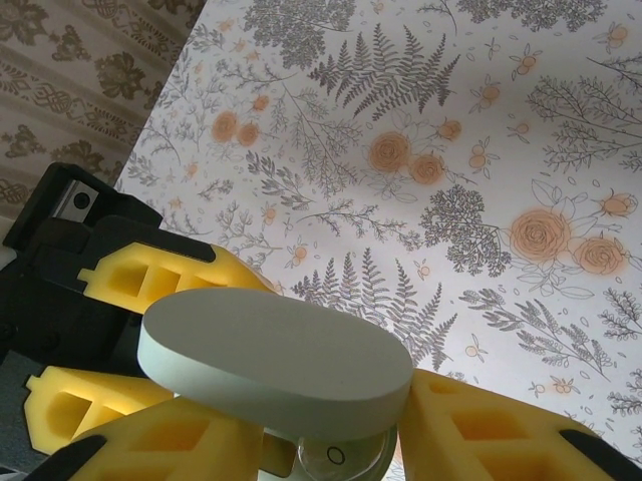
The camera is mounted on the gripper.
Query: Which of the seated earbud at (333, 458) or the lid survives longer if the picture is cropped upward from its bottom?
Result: The lid.
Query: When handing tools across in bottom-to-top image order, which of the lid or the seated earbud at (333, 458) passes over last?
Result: The lid.
